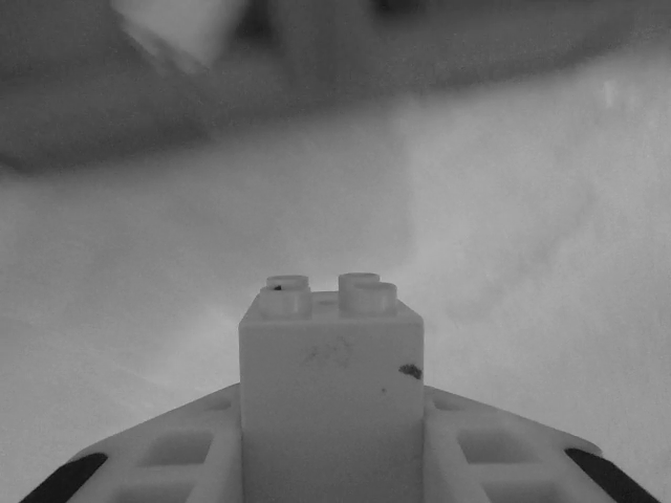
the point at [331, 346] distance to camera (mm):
68
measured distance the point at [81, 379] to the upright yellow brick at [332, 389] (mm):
141
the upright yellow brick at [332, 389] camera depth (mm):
69
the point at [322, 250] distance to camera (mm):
178
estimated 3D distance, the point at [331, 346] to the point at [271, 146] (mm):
131
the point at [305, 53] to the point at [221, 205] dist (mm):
77
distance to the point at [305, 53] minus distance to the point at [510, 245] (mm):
-64
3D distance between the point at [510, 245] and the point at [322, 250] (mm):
85
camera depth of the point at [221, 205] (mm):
176
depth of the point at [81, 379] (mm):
164
